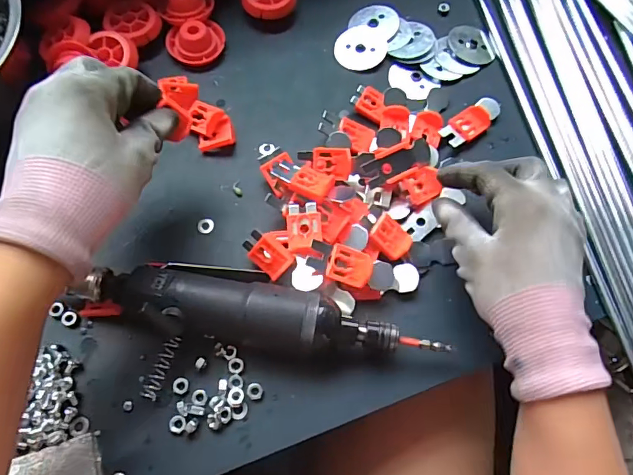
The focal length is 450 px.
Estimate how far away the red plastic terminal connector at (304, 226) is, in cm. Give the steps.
Edge pixels: (307, 202), (307, 255)
True size ≈ 3.8 cm
Size in pixels = 255 − 202 = 53 px
Distance from the camera = focal length × true size ÷ size in pixels = 450 × 3.8 ÷ 53 = 32.3 cm
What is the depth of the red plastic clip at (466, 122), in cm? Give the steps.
Edge pixels: (442, 137), (496, 101)
True size ≈ 5.5 cm
Size in pixels = √((496 − 442)² + (137 − 101)²) = 65 px
Distance from the camera = focal length × true size ÷ size in pixels = 450 × 5.5 ÷ 65 = 38.1 cm
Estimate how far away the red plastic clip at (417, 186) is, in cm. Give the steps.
Edge pixels: (393, 190), (437, 169)
True size ≈ 3.8 cm
Size in pixels = √((437 − 393)² + (190 − 169)²) = 49 px
Distance from the camera = focal length × true size ÷ size in pixels = 450 × 3.8 ÷ 49 = 34.9 cm
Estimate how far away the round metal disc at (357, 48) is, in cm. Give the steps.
Edge pixels: (333, 48), (387, 48)
True size ≈ 4.9 cm
Size in pixels = 387 − 333 = 54 px
Distance from the camera = focal length × true size ÷ size in pixels = 450 × 4.9 ÷ 54 = 40.8 cm
